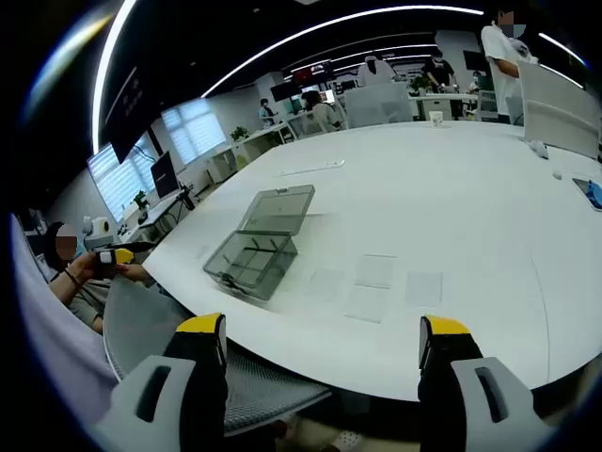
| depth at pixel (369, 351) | 18.6 cm. |
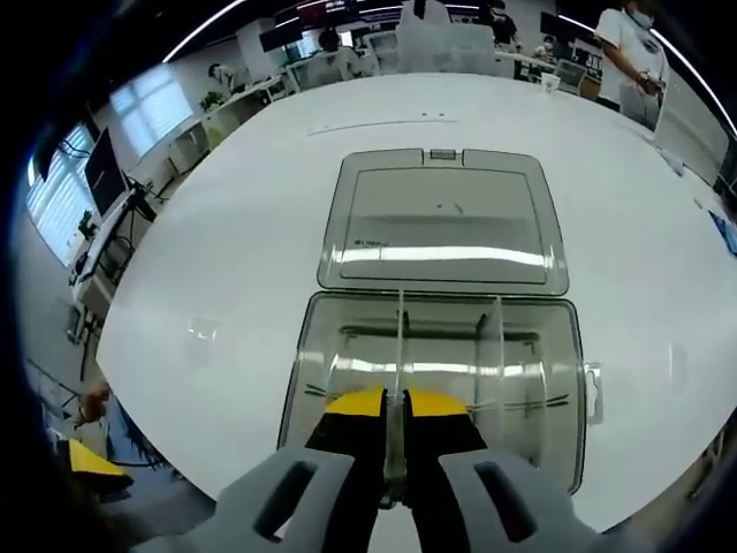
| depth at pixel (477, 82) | 56.1 cm. |
